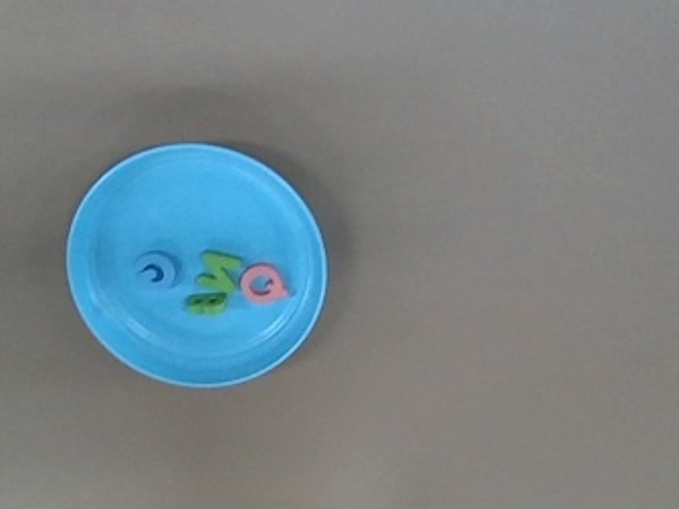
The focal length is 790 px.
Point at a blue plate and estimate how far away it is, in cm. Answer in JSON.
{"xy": [197, 251], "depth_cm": 61.5}
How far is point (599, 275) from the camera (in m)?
0.615
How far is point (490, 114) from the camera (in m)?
0.578
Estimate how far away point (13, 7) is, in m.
0.563
